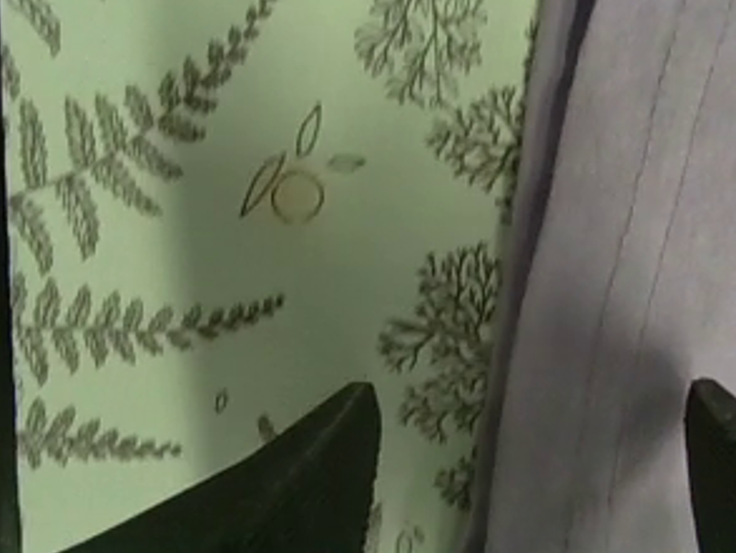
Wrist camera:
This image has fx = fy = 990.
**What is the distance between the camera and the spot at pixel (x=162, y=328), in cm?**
15.0 cm

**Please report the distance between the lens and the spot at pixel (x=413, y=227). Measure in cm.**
14.8 cm

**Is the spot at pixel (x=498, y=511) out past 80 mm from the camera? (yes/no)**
yes

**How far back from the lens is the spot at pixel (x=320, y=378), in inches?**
6.1 in

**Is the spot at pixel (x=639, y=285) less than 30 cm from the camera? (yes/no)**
yes

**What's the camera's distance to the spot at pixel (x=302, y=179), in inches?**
5.7 in

